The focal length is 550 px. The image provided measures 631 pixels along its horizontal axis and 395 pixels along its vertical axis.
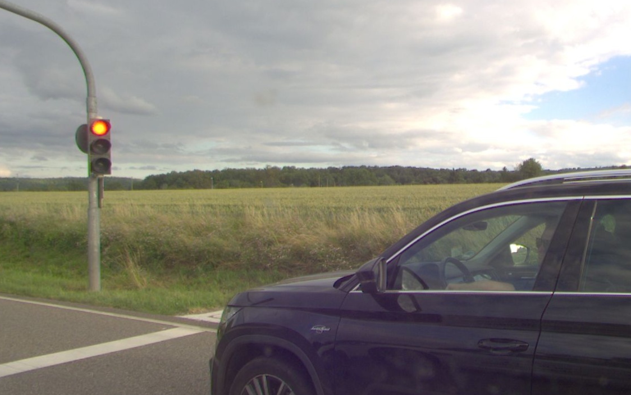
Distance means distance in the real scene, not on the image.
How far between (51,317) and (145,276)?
14.5 ft

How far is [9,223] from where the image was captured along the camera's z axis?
22867mm

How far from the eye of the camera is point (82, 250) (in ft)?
61.7

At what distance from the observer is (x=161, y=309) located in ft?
30.1

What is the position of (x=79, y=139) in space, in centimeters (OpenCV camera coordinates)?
(-479, -115, 1234)

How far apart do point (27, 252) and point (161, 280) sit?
833 cm

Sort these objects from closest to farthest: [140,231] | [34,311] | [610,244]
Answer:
[610,244]
[34,311]
[140,231]

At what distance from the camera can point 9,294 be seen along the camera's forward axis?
11572mm

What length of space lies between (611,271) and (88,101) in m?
12.0

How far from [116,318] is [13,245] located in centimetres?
1516

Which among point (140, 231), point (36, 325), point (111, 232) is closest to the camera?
point (36, 325)

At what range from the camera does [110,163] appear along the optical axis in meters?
12.3

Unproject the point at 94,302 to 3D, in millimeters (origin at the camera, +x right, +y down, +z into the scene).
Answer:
(-3752, 1751, 10187)

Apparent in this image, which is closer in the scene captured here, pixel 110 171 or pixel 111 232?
pixel 110 171

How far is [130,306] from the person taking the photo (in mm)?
9631

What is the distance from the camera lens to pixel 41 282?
1346 cm

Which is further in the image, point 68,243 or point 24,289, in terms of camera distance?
point 68,243

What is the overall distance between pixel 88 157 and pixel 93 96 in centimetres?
122

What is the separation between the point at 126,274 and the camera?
15632 millimetres

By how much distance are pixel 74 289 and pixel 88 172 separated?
237 centimetres

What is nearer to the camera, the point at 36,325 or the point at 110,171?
the point at 36,325

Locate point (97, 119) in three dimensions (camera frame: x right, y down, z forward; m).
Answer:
(-4.34, -1.50, 12.04)

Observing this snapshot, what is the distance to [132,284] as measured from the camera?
42.8ft
